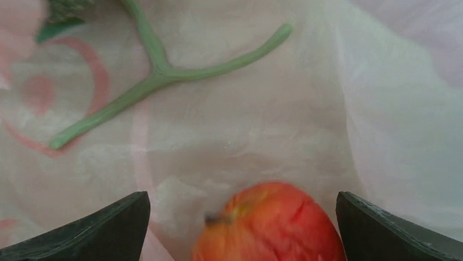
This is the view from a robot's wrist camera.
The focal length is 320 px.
How far ahead of the fingertips, along the gripper's axis, is the green forked stem at column 158, row 77?
62mm along the approach axis.
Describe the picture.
A green forked stem and a shiny red-orange object lie on a crinkled, whitish plastic bag with faint red markings, with dark gripper fingers at the bottom edge.
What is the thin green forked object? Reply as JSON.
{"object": "stem"}
Does the extended centerline of the gripper come within 30mm of the green forked stem at column 158, row 77? (yes/no)
No
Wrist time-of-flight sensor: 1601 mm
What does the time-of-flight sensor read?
1601 mm
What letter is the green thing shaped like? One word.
Y
